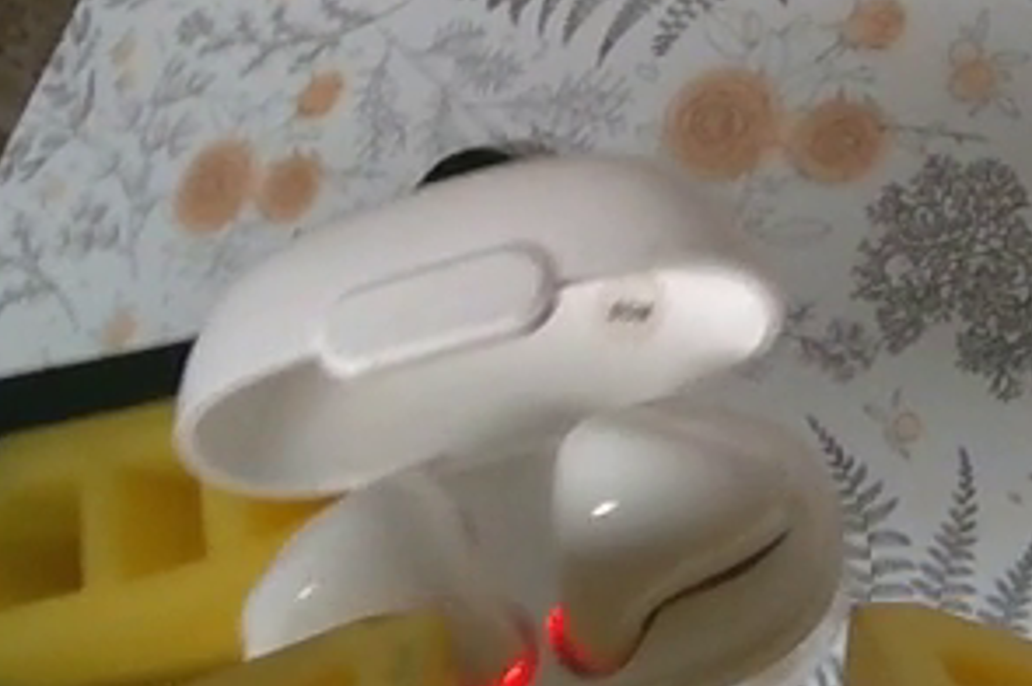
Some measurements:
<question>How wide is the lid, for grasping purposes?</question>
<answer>about 2.0 cm</answer>
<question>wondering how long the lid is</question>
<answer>about 4.2 cm</answer>
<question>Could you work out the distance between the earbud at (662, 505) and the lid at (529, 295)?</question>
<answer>about 1.8 cm</answer>
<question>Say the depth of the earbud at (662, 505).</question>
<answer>about 9.4 cm</answer>
